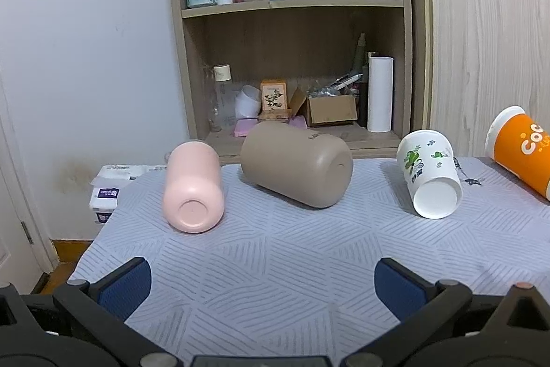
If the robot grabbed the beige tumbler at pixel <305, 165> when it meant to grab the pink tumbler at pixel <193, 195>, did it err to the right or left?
right
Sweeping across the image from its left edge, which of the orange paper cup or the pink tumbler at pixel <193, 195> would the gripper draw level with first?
the pink tumbler
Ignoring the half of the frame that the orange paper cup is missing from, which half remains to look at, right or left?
right
